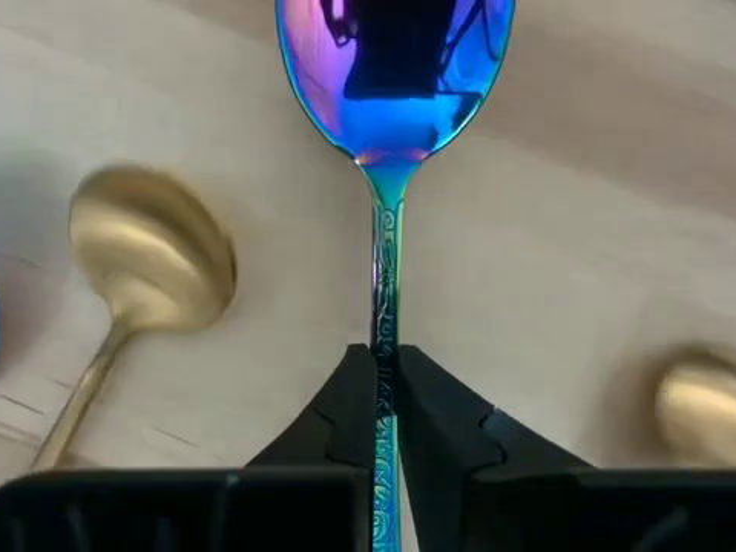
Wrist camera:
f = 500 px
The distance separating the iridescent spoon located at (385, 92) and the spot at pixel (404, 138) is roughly 9 millimeters.
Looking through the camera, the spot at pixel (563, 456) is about 63 millimeters away.
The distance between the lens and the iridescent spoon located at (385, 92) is 92 millimeters.
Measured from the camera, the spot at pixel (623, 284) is 124 millimeters away.
